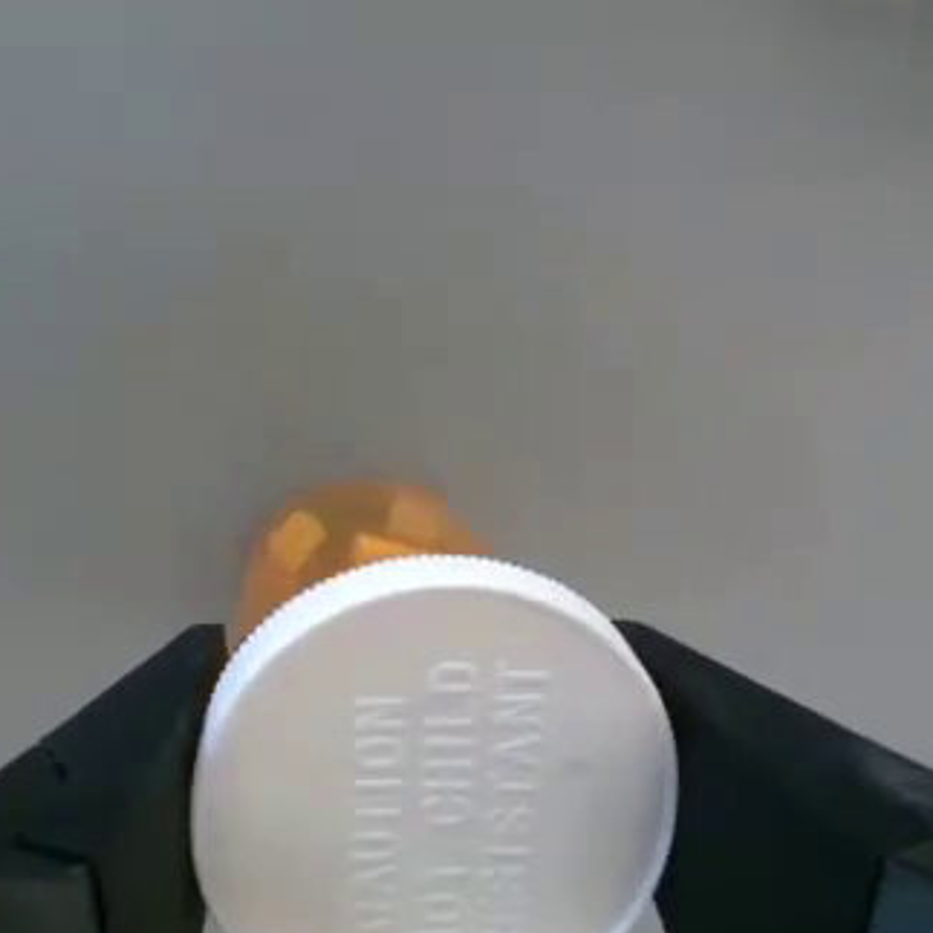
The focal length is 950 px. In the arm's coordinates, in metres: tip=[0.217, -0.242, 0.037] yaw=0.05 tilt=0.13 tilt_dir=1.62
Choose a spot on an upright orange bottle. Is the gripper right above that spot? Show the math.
Upright orange bottle: pixel (434, 787)
Going straight down, the gripper lands at: (442, 680)
Gap right in the picture ≈ -0.004 m
Gap up in the picture ≈ 0.003 m
Picture right, in the arm's axes = (cos(yaw), sin(yaw)) = (cos(0.05), sin(0.05)) = (0.999, 0.050)
Picture up, in the arm's axes = (-sin(yaw), cos(yaw)) = (-0.050, 0.999)
Move = gap right * picture right + gap up * picture up = -0.004 * (0.999, 0.050) + 0.003 * (-0.050, 0.999) = (-0.004, 0.003) m
Goal = tip + move = (0.217, -0.242) + (-0.004, 0.003) = (0.213, -0.239) m
Distance to move = sqrt((-0.004)^2 + 0.003^2) = 0.005 m
Lined up (within 0.02 m)? 0.005 < 0.02, so yes
